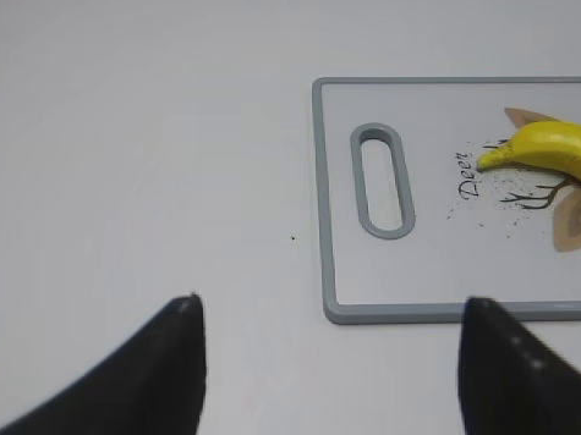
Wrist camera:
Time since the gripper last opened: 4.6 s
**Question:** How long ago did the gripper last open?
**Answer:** 4.6 seconds ago

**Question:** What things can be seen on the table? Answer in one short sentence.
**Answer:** There is a cutting board with a grey border and a yellow banana.

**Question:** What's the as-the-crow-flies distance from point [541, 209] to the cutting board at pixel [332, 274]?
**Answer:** about 16.0 cm

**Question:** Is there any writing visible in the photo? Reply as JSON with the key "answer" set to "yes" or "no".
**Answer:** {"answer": "yes"}

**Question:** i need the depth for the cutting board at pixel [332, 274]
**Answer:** about 39.3 cm

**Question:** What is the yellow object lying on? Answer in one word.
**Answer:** Board

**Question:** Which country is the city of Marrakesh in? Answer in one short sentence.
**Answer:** Marrakesh is in Morocco.

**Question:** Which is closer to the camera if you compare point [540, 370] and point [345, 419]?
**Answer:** point [540, 370]

